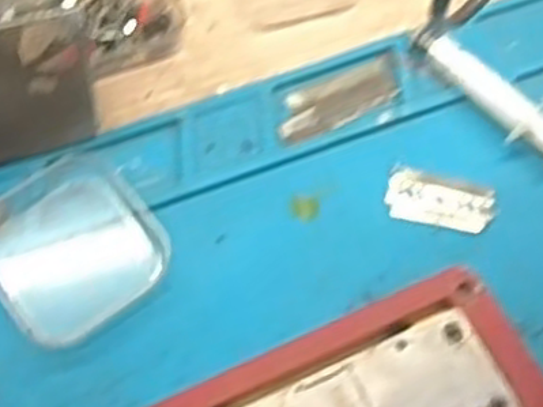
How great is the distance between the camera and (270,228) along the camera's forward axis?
1.217 feet

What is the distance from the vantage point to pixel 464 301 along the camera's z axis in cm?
30.0

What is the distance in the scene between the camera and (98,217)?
1.183 ft

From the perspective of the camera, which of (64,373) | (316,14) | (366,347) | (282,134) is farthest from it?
(316,14)

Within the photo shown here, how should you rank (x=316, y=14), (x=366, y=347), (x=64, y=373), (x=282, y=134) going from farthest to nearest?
(x=316, y=14) → (x=282, y=134) → (x=64, y=373) → (x=366, y=347)

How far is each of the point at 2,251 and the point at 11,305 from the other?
0.073ft

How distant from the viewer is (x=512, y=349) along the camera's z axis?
0.294 meters

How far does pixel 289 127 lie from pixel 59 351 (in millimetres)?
133

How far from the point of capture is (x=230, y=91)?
0.396 metres

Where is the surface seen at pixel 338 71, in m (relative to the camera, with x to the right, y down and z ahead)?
(0.029, -0.058, 0.405)

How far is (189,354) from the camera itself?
0.352 m

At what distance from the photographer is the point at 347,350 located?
0.972ft

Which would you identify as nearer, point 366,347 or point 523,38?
point 366,347

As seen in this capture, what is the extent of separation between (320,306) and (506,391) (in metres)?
0.095

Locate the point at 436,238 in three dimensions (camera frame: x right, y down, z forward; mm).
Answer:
(66, 14, 374)

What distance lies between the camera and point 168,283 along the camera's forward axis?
358 mm

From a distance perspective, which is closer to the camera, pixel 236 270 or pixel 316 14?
pixel 236 270

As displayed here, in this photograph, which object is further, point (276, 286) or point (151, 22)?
point (151, 22)

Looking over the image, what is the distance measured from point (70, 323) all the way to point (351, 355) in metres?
0.114

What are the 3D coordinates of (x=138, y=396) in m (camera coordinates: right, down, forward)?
(-0.050, 0.072, 0.342)

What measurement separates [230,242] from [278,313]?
0.111 feet

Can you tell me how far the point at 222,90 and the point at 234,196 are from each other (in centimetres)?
5.6

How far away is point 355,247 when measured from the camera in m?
0.372
